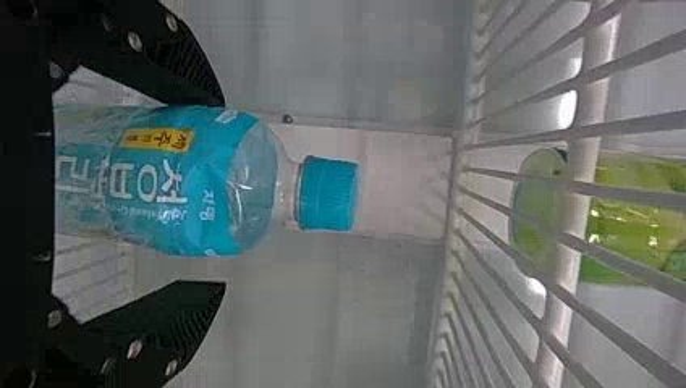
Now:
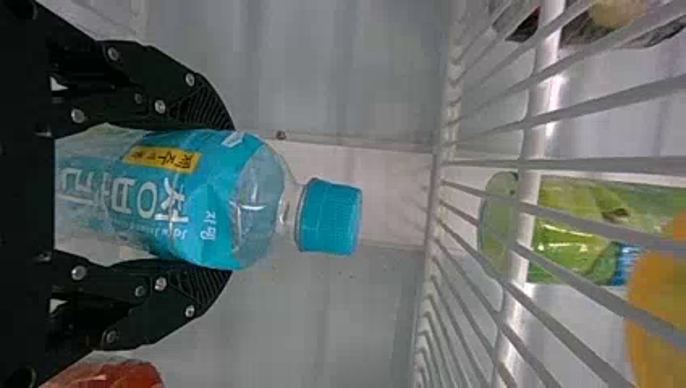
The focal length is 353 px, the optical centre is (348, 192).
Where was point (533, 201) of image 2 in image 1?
[588, 178]
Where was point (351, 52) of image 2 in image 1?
[363, 26]
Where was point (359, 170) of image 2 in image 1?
[372, 155]
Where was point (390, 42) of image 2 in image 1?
[406, 14]
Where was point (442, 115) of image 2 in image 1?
[465, 94]
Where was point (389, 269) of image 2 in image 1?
[404, 263]
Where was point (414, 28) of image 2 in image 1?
out of view
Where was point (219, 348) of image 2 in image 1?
[223, 346]
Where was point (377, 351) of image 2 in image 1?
[392, 352]
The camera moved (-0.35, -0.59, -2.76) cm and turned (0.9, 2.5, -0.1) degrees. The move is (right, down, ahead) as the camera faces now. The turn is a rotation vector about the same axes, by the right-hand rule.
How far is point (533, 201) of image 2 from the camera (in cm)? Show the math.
In image 1: (588, 178)
Lens distortion: small
Corrected for the turn = (588, 178) rotated by (-0.9, -2.5, 0.1) degrees = (566, 184)
Disparity in x = 566 - 533 = 33 px
Pixels from centre = 566 - 348 = 218 px
Depth = (focal length * move right - pixels from centre * move ahead) / disparity = (353 * (-0.35) - 218 * (-2.76)) / 33 = (-123.55 - (-601.68)) / 33 = 478.13 / 33 = 14.5 cm
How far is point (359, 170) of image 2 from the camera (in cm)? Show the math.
In image 1: (372, 155)
Lens distortion: small
Corrected for the turn = (372, 155) rotated by (-0.9, -2.5, 0.1) degrees = (357, 161)
Disparity in y = 161 - 170 = -9 px, too small to triangulate
Depth by eye: about 32.1 cm
